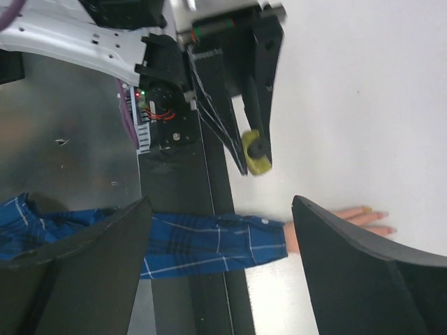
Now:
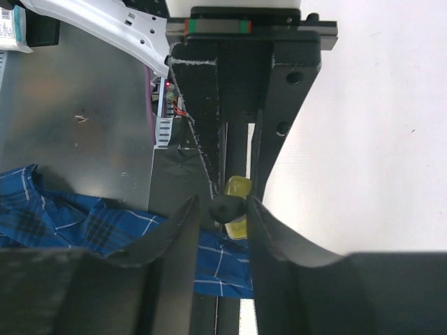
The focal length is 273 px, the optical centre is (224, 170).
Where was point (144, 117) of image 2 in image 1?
[123, 127]
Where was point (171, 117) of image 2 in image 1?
[147, 123]
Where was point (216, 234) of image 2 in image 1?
[210, 216]
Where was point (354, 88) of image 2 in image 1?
[302, 66]
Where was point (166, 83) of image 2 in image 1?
[136, 94]
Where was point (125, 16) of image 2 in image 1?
[90, 37]
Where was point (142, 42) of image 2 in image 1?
[110, 57]
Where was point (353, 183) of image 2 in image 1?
[319, 146]
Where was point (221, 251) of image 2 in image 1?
[218, 230]
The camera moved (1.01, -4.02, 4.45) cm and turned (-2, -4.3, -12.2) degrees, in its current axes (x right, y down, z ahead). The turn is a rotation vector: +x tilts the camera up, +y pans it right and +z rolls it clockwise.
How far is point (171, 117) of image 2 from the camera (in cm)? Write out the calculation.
Same point in image 1: (147, 123)
Lens distortion: small
Without the rotation = (147, 123) rotated by (2, 4.3, 12.2) degrees = (181, 101)
Parallax in y = 101 - 117 = -16 px
Pixels from centre = 101 - 170 = -69 px
Depth = (focal length * move down - pixels from centre * move ahead) / parallax = (273 * (-4.02) - (-69) * 4.45) / (-16) = (-1097.46 - (-307.05)) / (-16) = -790.41 / (-16) = 49.4 cm
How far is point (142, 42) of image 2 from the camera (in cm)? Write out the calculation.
Same point in image 1: (110, 57)
Lens distortion: small
Without the rotation = (110, 57) rotated by (2, 4.3, 12.2) degrees = (158, 29)
Parallax in x = 158 - 142 = 16 px
Pixels from centre = 158 - 224 = -66 px
Depth = (focal length * move right - pixels from centre * move ahead) / parallax = (273 * 1.01 - (-66) * 4.45) / 16 = (275.73 - (-293.7)) / 16 = 569.43 / 16 = 35.6 cm
